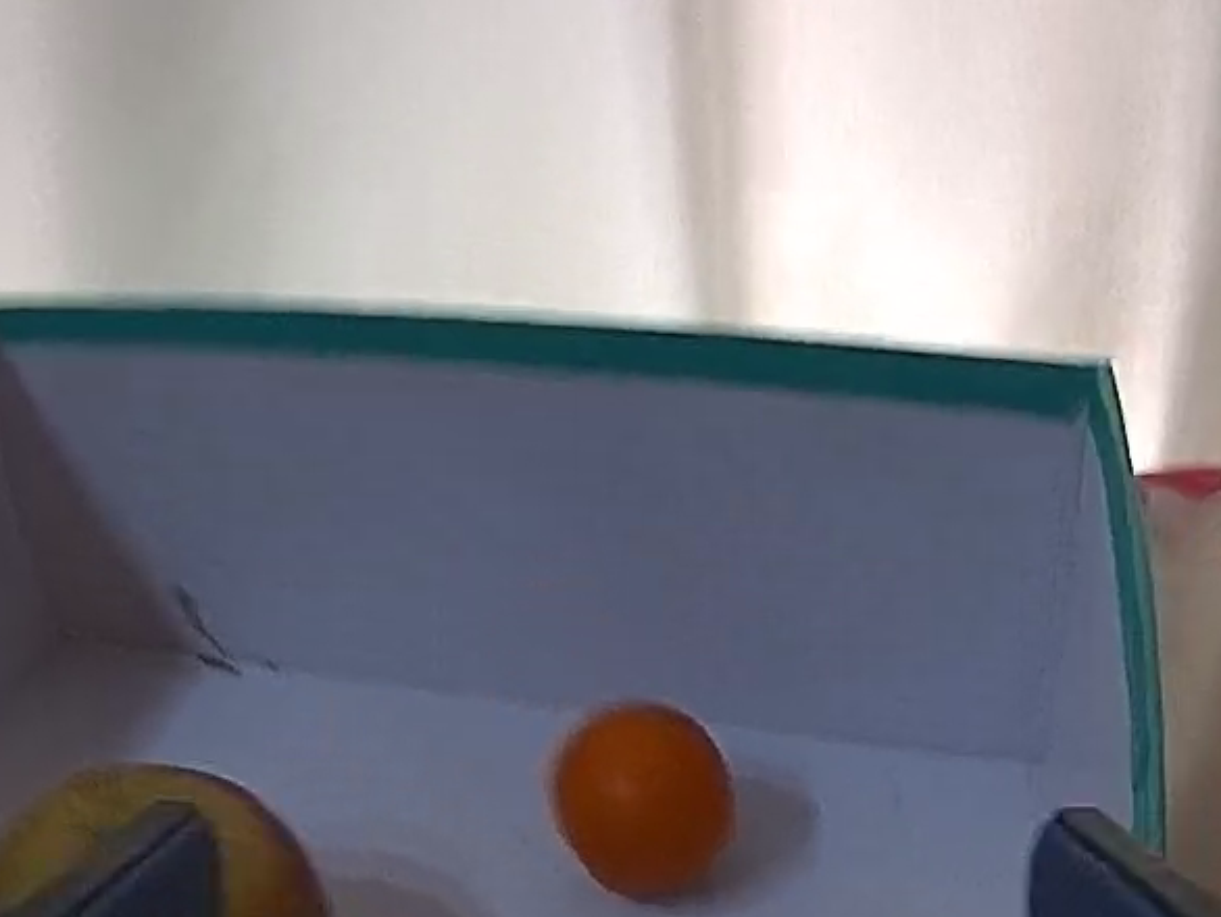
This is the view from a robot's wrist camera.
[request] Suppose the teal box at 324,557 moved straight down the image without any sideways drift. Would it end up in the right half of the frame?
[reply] No.
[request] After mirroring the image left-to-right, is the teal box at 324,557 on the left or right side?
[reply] Right.
